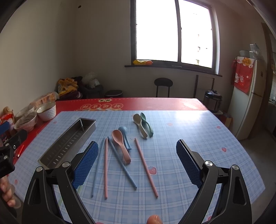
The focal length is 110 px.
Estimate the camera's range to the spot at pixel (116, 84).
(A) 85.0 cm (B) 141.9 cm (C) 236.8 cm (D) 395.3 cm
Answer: (B) 141.9 cm
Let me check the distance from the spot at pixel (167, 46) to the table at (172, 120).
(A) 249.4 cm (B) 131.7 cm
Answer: (B) 131.7 cm
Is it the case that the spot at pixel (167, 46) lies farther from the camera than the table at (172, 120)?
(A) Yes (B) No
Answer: (A) Yes
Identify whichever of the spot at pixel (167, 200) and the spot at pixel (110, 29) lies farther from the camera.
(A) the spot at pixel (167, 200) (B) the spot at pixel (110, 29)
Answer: (B) the spot at pixel (110, 29)
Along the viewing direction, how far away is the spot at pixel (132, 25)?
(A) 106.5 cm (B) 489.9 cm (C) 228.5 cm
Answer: (A) 106.5 cm
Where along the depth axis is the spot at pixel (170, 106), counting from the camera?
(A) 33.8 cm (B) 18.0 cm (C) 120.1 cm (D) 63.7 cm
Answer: (D) 63.7 cm
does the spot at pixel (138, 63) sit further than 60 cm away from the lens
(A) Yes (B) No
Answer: (A) Yes
